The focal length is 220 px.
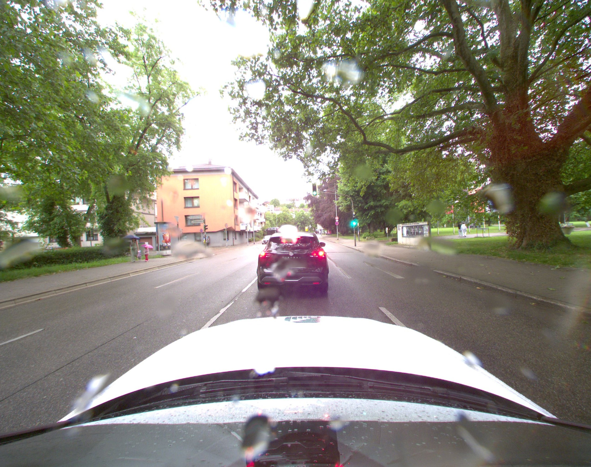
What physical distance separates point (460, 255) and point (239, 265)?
433 inches

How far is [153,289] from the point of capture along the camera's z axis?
6961mm

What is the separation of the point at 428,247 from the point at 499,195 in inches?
207

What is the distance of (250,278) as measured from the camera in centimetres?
765

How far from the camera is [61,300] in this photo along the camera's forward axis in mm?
6292

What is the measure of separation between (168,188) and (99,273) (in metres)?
27.3

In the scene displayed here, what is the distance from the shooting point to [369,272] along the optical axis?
8443mm

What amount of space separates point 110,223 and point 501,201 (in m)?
24.1

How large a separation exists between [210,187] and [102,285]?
27.5 meters

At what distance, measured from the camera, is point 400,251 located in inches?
569

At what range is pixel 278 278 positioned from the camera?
17.1 feet

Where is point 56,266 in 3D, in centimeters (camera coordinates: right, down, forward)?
(-1434, 197, 1303)

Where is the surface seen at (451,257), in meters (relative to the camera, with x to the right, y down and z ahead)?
(7.01, 1.17, 10.23)

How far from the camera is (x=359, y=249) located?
63.8ft

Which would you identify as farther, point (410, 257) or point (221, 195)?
point (221, 195)

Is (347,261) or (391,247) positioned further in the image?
(391,247)

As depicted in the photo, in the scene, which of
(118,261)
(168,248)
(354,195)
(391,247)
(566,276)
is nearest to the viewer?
(566,276)

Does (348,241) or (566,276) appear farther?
(348,241)

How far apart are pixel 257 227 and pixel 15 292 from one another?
46558mm

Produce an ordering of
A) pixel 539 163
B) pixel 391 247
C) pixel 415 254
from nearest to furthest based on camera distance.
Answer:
1. pixel 539 163
2. pixel 415 254
3. pixel 391 247

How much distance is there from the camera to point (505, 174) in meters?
9.18

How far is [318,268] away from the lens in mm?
5210

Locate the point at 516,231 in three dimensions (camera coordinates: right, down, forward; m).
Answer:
(9.92, -0.03, 10.12)
